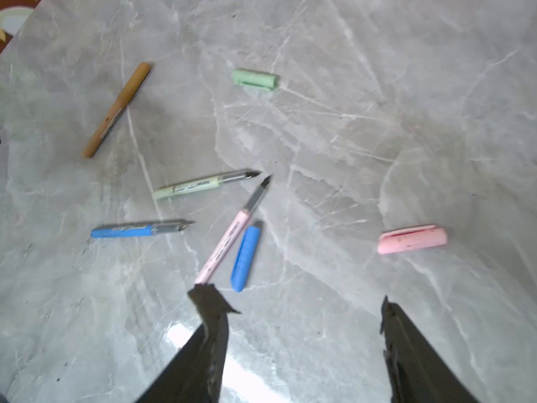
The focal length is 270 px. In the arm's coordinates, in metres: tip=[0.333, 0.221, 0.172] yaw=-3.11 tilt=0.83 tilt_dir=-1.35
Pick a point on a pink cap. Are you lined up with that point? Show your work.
Pink cap: at (412, 239)
Spot straight below the gripper: (335, 288)
Offset right in the image ≈ 0.070 m
Offset up in the image ≈ 0.038 m
Image right, in the arm's axes = (cos(yaw), sin(yaw)) = (cos(-3.11), sin(-3.11)) = (-1.000, -0.032)
Image up, in the arm's axes = (-sin(yaw), cos(yaw)) = (0.032, -1.000)
Move = offset right × image right + offset up × image up = 0.070 × (-1.000, -0.032) + 0.038 × (0.032, -1.000) = (-0.069, -0.040) m
Goal = tip + move = (0.333, 0.221) + (-0.069, -0.040) = (0.264, 0.181) m
Length of the move = √((-0.069)² + (-0.040)²) = 0.080 m
Lined up (within 0.02 m)? 0.080 ≥ 0.02, so no
